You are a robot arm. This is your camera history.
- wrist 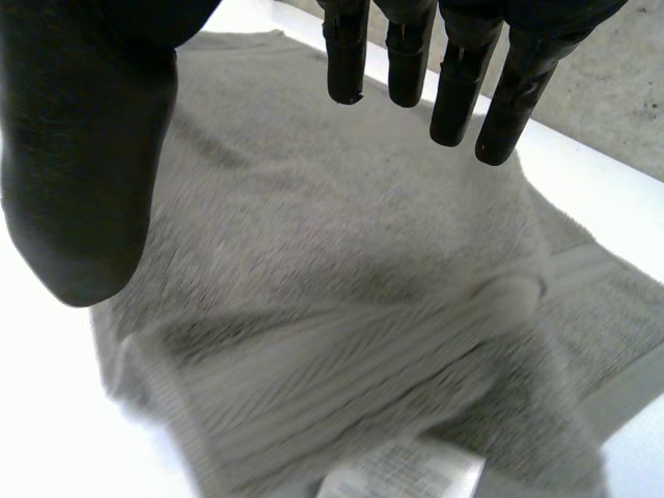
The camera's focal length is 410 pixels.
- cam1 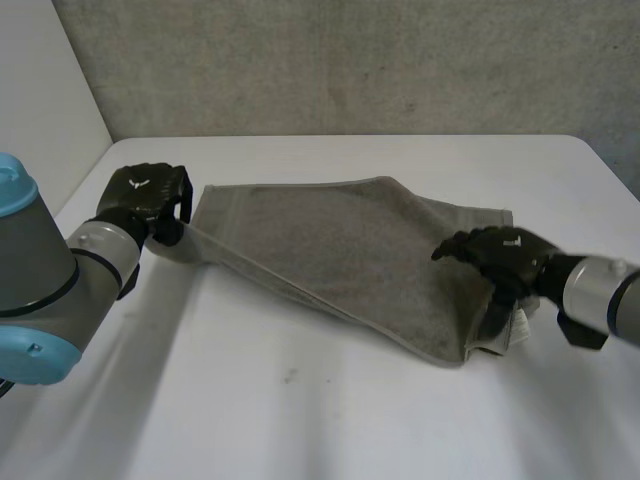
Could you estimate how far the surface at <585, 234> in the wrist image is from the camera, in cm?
42.4 centimeters or so.
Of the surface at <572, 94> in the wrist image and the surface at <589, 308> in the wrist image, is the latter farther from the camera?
no
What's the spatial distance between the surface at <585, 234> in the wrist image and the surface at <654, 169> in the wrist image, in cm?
~22.6 centimeters
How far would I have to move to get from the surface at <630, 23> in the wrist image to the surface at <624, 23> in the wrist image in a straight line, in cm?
About 0.7 centimeters apart.
